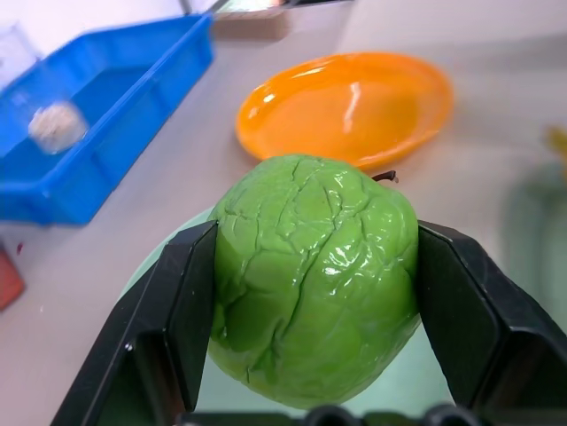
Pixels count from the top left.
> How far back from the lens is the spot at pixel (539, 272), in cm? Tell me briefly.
The estimated depth of the spot at pixel (539, 272) from the camera is 18.5 cm.
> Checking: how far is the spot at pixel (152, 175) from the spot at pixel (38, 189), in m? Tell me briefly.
The spot at pixel (152, 175) and the spot at pixel (38, 189) are 0.101 m apart.
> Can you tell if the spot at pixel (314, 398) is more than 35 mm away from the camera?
Yes
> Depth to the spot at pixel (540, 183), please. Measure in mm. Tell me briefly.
The spot at pixel (540, 183) has a depth from the camera of 229 mm.
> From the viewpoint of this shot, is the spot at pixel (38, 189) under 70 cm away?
Yes
